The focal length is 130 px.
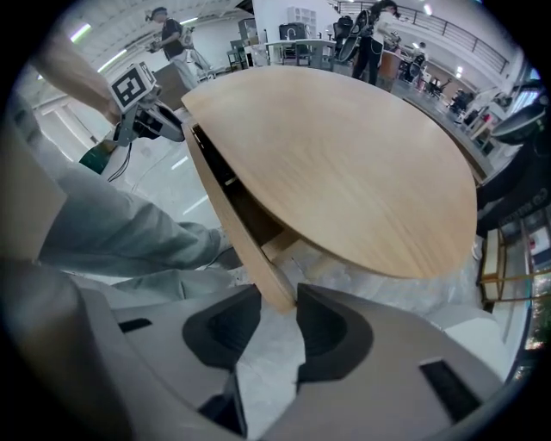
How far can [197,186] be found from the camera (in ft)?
2.390

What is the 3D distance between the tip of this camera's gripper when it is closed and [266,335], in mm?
491

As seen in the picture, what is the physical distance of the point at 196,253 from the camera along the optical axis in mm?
352

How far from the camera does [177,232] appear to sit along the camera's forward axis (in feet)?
1.029

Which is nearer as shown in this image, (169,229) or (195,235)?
(169,229)

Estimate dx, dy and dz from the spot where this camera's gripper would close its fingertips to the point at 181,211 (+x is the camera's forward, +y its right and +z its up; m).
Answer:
(0.577, -0.580, 0.110)

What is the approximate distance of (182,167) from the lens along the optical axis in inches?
32.81

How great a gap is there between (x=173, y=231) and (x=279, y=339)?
52.2 centimetres

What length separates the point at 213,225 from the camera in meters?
0.612

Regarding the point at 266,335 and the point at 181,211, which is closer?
the point at 266,335

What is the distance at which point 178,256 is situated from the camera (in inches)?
12.31

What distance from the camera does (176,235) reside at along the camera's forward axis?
30.8 cm

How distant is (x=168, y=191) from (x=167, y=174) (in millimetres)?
211

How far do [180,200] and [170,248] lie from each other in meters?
0.580

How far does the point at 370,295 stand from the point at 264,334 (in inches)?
17.62

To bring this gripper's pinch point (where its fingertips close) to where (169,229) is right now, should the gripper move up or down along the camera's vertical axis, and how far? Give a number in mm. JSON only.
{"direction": "up", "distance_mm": 29}

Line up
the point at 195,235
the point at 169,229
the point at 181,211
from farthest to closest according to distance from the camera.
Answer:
the point at 181,211 → the point at 195,235 → the point at 169,229

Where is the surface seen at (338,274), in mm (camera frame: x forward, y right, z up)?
(465, 239, -211)

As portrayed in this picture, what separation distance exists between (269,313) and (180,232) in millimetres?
419

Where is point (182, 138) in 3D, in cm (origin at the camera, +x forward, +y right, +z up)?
(20.5, -19.5, 16.9)

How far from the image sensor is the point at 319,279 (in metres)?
0.466

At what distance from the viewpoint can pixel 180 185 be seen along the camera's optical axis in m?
0.763

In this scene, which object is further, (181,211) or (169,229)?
(181,211)

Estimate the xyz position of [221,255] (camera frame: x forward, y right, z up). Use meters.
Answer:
(0.517, -0.238, -0.147)

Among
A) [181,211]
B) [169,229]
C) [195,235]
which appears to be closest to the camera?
[169,229]

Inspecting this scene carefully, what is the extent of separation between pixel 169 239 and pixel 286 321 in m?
0.475
